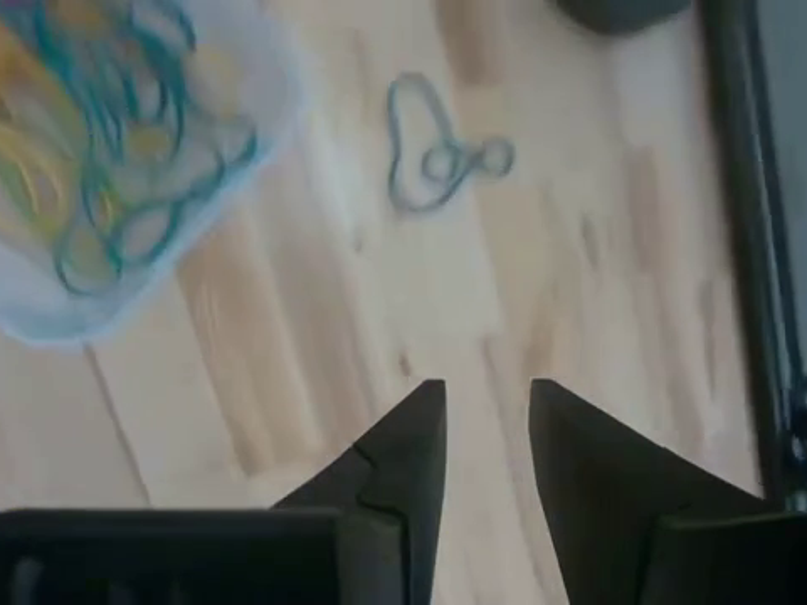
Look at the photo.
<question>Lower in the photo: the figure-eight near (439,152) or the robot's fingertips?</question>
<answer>the robot's fingertips</answer>
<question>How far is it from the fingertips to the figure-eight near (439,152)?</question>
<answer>24.0 centimetres</answer>
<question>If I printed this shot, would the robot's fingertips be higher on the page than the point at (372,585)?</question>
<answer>yes</answer>
